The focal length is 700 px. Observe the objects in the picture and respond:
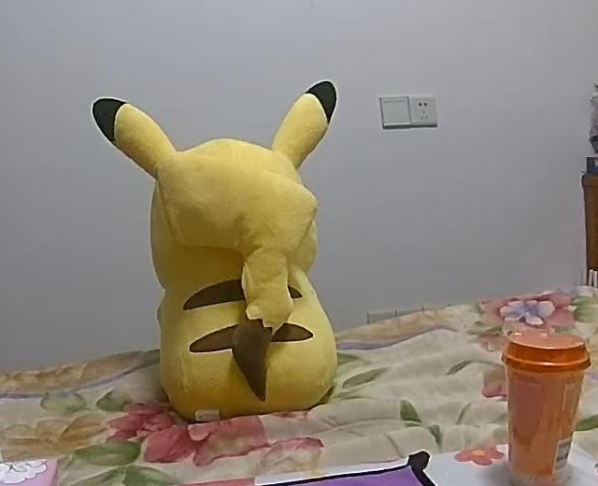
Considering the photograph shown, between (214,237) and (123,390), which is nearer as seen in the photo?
(214,237)

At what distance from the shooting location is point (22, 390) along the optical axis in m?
1.006

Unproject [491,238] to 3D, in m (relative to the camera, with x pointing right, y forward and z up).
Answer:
(0.586, 2.064, 0.028)

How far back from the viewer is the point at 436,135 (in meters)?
1.997

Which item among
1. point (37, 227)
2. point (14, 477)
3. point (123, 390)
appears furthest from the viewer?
point (37, 227)

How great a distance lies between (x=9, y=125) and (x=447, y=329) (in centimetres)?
124.4

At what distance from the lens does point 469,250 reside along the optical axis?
2050mm

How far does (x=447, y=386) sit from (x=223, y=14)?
1.284 m

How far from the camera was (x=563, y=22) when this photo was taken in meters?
2.048

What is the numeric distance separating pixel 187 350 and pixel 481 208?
1400mm

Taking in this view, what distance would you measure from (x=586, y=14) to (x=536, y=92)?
14.09 inches

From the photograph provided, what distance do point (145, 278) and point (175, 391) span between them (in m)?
1.013

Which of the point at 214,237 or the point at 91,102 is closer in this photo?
the point at 214,237

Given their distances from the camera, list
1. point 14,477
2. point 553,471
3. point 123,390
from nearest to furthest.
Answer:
1. point 14,477
2. point 553,471
3. point 123,390

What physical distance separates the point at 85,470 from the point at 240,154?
1.433 feet

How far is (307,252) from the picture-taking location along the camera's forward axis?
38.24 inches

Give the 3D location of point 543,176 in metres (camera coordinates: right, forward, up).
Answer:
(0.762, 2.078, 0.229)

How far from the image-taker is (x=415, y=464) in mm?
650

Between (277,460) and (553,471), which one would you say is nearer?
(553,471)

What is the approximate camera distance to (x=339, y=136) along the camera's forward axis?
1.937 meters

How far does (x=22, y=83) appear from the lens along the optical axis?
172.4 cm

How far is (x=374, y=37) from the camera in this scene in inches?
76.15

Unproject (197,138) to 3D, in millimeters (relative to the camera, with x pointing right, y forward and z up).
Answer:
(-264, 1849, 283)
